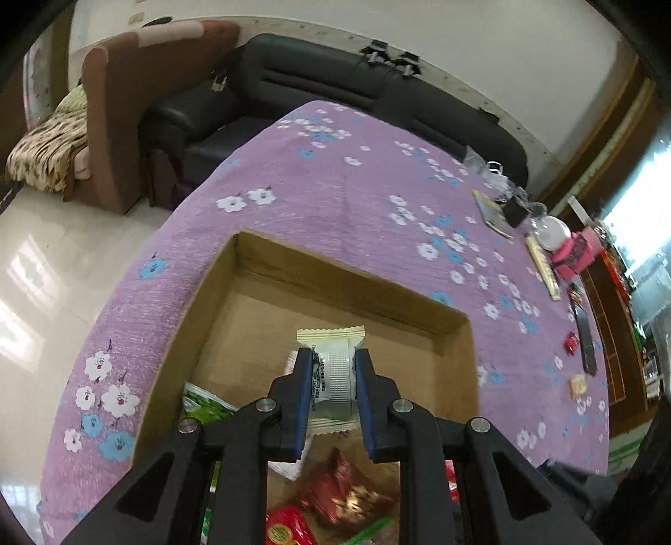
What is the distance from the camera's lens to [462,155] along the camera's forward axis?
1122 mm

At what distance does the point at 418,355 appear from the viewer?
202 millimetres

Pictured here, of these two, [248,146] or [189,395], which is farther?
[248,146]

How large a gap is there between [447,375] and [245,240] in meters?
0.19

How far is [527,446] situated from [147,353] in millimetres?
367

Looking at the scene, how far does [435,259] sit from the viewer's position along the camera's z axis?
10.94 inches

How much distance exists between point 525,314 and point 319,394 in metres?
0.34

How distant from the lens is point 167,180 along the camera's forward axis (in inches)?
36.21

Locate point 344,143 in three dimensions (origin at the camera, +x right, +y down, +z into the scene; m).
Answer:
(0.021, -0.234, 0.366)

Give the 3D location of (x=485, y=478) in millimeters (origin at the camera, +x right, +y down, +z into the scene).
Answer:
(40, 49, 44)

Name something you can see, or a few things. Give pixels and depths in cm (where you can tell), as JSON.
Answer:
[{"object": "small red candy", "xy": [570, 341]}, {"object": "cream-and-white snack packet", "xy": [333, 379], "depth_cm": 10.9}, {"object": "pink box", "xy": [574, 253]}, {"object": "black sofa", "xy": [318, 75], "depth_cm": 94.5}, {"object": "beige packet", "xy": [578, 383]}, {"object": "brown armchair", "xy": [125, 117]}]

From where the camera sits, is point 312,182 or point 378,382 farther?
point 312,182

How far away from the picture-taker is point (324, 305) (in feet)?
0.64

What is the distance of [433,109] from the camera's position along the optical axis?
39.51 inches

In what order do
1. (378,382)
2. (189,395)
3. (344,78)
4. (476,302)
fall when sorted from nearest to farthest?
(378,382) < (189,395) < (476,302) < (344,78)

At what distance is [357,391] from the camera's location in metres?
0.10

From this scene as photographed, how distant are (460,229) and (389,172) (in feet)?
0.45

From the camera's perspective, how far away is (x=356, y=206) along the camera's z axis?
0.28m
